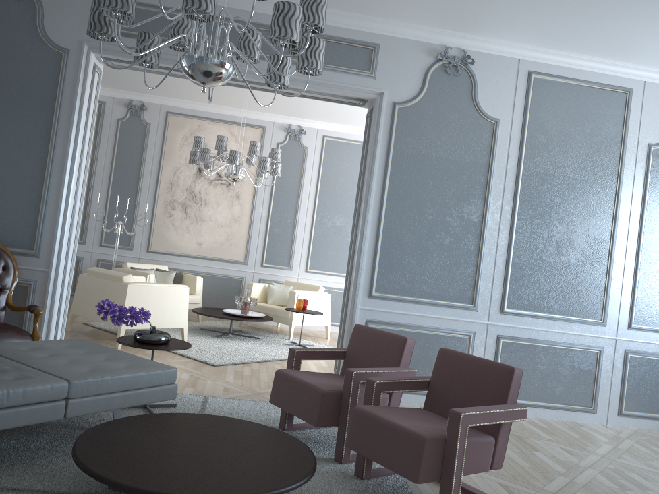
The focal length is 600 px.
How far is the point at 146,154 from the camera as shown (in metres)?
7.66

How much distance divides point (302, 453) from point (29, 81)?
3220mm

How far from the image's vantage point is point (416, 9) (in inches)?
159

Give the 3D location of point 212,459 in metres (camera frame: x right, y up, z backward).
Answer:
(-0.42, -0.75, -2.14)

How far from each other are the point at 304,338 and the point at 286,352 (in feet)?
3.81

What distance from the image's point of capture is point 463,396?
2790mm

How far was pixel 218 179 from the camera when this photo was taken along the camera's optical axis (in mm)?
7783

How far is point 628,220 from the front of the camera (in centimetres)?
460

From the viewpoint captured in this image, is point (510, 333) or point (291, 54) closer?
point (291, 54)

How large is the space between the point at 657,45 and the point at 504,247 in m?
1.73

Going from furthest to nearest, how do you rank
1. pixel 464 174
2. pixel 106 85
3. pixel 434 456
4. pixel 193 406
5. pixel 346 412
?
pixel 106 85 → pixel 464 174 → pixel 193 406 → pixel 346 412 → pixel 434 456

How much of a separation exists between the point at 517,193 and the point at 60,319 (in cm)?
343

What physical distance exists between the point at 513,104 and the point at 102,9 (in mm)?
3196

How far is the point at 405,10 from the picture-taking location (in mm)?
4074

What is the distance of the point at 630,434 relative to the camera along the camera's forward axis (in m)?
4.38

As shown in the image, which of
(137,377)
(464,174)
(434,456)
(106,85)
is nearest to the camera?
(434,456)

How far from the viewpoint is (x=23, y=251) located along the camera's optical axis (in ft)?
13.2

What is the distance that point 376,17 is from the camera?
14.0 ft

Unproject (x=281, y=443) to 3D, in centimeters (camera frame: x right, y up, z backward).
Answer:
(-19, -79, -242)

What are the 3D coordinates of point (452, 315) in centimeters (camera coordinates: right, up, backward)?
(90, -50, -442)

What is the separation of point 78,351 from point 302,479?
5.10 ft

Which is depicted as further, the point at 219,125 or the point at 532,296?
the point at 219,125

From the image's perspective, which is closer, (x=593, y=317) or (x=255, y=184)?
(x=593, y=317)
